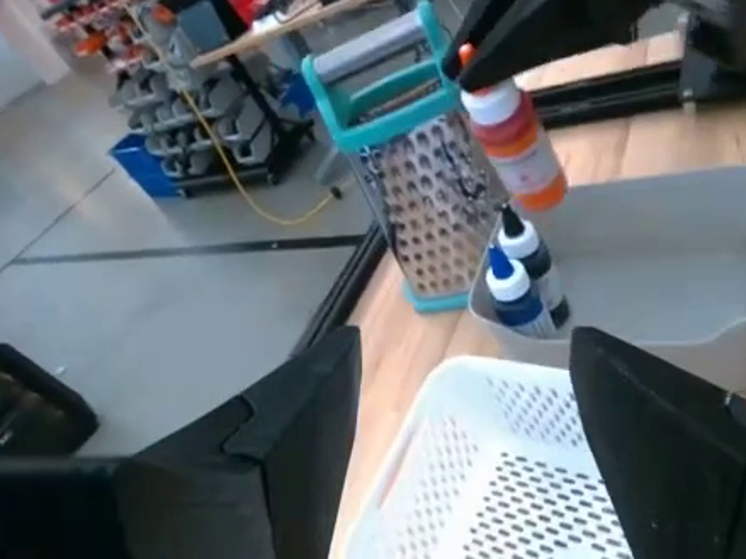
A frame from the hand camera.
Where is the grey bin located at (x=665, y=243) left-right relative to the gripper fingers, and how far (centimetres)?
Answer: 19 centimetres right
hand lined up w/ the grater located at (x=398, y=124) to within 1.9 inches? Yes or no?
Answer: yes
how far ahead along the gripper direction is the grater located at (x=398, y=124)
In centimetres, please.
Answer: 33 centimetres
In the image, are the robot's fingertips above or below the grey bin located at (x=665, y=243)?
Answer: below
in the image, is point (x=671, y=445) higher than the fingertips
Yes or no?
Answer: no
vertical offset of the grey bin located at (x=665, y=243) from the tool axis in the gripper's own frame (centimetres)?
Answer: 8 centimetres down
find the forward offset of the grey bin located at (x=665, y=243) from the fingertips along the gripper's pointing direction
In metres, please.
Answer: 0.32 metres
